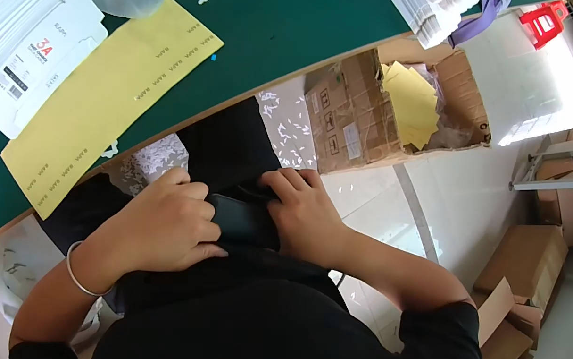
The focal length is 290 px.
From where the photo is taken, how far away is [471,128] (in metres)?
0.807

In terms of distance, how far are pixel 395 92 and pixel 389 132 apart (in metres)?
0.327

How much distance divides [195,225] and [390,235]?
3.718 feet

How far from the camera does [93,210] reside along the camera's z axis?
0.518 meters

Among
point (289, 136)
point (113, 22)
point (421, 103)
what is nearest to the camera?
point (113, 22)

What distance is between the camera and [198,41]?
32.3cm

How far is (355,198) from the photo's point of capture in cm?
120.6

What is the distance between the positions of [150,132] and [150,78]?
0.067 m

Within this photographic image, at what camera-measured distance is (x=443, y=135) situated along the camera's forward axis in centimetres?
88.7

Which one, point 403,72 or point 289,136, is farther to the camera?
point 289,136

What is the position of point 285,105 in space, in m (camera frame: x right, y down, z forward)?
(0.001, -0.294, 1.139)

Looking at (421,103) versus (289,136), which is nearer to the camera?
(421,103)

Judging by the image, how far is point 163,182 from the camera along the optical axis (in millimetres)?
288

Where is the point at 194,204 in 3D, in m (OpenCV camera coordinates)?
(-0.094, 0.026, 0.288)

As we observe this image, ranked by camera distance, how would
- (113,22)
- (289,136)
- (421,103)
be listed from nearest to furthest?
(113,22)
(421,103)
(289,136)

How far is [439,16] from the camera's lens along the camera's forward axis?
363 mm

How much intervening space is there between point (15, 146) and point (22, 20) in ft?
0.549

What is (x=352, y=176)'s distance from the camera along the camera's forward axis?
3.884ft

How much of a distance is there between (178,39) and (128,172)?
79.1 centimetres

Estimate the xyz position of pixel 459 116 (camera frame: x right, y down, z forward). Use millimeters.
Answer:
(615, -213, 864)

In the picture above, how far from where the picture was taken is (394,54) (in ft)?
2.911

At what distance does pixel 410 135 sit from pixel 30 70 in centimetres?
101.4
